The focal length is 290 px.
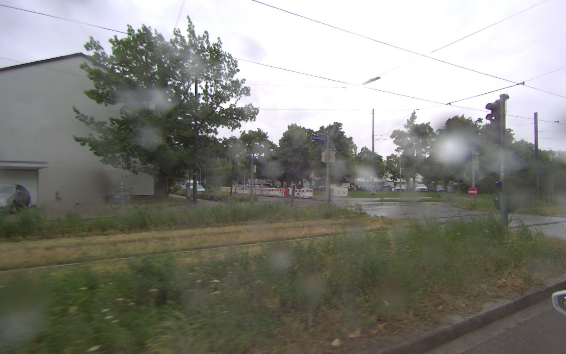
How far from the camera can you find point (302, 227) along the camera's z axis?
29.0 feet

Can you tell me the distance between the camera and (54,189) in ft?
61.9

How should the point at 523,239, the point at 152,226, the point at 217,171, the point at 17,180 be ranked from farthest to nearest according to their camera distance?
the point at 217,171
the point at 17,180
the point at 152,226
the point at 523,239

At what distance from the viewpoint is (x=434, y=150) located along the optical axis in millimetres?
34963

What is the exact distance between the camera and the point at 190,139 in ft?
66.3

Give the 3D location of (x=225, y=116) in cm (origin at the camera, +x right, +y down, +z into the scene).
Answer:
(-561, -564, 2710)

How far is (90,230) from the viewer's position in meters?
8.69

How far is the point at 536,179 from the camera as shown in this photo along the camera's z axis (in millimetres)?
41985

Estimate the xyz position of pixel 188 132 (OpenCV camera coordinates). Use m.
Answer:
(-6.22, -2.89, 18.66)

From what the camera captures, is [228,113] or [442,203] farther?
[228,113]

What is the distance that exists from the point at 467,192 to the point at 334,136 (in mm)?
19624

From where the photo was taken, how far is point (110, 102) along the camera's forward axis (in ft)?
74.0

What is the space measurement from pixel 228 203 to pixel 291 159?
29.7 meters

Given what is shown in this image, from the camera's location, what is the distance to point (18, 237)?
7.55m

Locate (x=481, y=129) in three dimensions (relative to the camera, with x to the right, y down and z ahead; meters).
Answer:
(26.69, -6.52, 39.46)

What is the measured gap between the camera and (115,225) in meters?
9.09

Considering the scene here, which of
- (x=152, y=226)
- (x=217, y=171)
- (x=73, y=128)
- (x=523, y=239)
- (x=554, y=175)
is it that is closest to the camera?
(x=523, y=239)

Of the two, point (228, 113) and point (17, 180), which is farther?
point (228, 113)

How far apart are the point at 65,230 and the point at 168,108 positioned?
11383 mm

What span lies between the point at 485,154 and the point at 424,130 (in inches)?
434

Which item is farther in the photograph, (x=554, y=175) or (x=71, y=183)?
(x=554, y=175)

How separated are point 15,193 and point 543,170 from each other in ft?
191

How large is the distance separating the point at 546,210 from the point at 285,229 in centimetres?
1503
